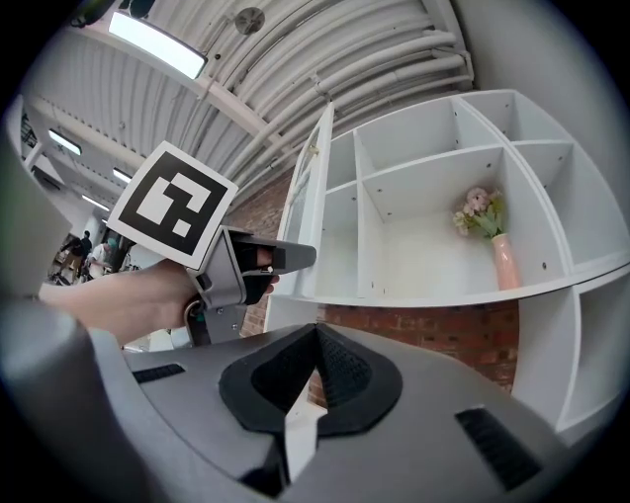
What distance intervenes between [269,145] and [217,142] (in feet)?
2.765

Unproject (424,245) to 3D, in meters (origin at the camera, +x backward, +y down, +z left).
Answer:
(-0.429, -0.019, -0.363)

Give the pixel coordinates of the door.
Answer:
(313, 198)

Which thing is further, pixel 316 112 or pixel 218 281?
pixel 316 112

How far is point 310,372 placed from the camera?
0.312ft

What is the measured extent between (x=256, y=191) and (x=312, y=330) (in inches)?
82.32

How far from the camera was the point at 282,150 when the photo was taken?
53.92 inches

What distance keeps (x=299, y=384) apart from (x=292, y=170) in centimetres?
161.9

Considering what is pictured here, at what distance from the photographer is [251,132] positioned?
120.5 centimetres

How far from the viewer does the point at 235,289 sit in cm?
10.1

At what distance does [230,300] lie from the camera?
3.97 inches

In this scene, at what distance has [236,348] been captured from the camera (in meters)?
0.067

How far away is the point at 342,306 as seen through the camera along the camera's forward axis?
1.982ft

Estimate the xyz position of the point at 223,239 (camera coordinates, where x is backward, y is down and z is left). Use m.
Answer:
(-0.095, -0.008, 0.065)

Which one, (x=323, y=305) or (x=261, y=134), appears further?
(x=261, y=134)

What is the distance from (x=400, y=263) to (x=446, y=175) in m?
0.303

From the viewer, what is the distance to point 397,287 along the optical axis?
0.450 m

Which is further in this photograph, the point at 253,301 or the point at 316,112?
the point at 316,112
